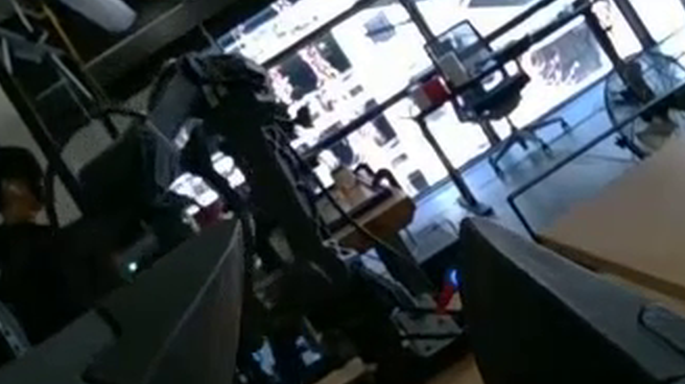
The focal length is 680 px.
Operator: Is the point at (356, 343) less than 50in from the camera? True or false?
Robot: true
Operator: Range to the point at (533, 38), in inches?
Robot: about 170.1in
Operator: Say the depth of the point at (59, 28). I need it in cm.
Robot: about 399.3cm
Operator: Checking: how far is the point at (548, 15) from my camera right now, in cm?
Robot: about 434.8cm
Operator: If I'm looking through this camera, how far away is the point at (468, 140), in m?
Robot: about 4.400m
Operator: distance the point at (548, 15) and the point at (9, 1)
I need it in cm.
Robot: about 332.3cm
